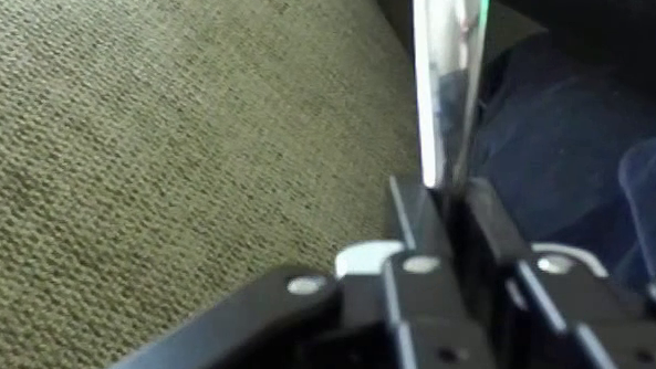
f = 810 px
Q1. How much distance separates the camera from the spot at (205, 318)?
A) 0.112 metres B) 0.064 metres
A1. A)

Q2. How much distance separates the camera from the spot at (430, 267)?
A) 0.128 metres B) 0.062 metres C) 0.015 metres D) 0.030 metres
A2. A)

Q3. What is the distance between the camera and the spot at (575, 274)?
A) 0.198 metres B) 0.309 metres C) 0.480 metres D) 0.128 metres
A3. D)

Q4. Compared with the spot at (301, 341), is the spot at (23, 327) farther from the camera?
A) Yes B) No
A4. A)

